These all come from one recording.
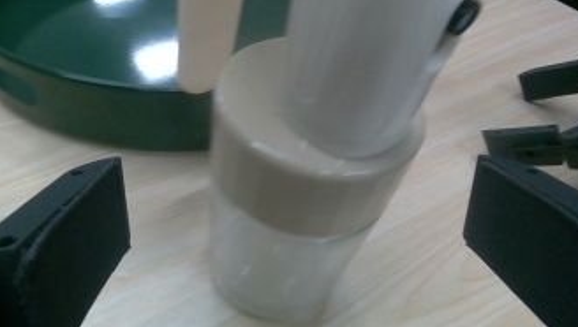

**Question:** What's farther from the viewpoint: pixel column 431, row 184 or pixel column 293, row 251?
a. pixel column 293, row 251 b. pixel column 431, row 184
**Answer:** b. pixel column 431, row 184

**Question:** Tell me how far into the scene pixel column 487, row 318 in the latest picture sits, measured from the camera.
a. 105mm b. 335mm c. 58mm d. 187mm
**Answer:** d. 187mm

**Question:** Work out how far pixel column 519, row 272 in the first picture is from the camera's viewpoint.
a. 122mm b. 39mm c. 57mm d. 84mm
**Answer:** d. 84mm

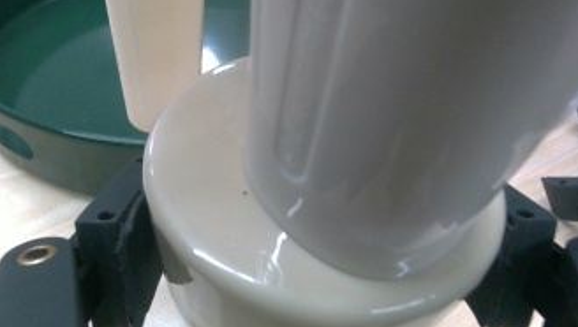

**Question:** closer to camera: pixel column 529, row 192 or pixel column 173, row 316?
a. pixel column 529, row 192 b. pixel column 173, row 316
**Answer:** b. pixel column 173, row 316

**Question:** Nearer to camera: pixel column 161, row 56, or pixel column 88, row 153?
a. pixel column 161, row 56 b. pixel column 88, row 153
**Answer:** a. pixel column 161, row 56

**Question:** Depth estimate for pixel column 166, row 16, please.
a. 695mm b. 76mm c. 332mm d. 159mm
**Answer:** b. 76mm

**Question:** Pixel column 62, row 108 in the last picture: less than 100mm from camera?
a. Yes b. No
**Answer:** b. No

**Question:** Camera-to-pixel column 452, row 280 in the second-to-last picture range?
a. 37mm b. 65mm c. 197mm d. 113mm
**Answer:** c. 197mm

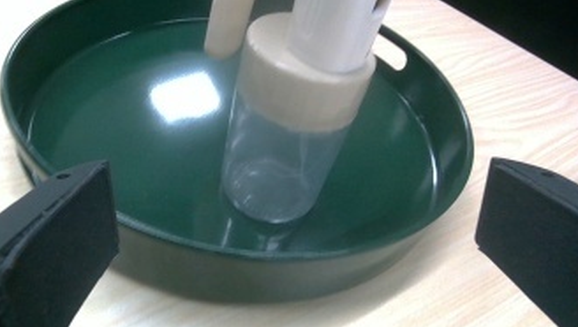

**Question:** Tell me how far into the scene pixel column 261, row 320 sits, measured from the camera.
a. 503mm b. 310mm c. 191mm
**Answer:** c. 191mm

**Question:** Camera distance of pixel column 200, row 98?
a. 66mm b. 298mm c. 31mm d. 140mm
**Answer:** b. 298mm

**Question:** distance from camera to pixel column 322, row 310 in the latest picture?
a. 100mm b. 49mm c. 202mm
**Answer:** c. 202mm

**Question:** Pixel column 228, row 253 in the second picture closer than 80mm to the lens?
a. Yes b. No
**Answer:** a. Yes

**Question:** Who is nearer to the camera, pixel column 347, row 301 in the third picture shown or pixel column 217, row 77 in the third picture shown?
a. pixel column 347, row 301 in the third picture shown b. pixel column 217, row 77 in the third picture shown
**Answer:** a. pixel column 347, row 301 in the third picture shown

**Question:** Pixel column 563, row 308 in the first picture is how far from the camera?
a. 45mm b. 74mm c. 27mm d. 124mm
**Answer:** b. 74mm

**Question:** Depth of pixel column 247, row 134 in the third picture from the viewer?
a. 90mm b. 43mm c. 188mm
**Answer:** c. 188mm

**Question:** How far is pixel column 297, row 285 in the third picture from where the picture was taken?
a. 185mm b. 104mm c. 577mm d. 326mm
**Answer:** a. 185mm

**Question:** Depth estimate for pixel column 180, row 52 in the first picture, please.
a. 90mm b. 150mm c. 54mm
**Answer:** b. 150mm

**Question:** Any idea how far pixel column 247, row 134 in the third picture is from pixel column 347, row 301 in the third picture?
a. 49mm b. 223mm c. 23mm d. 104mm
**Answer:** d. 104mm

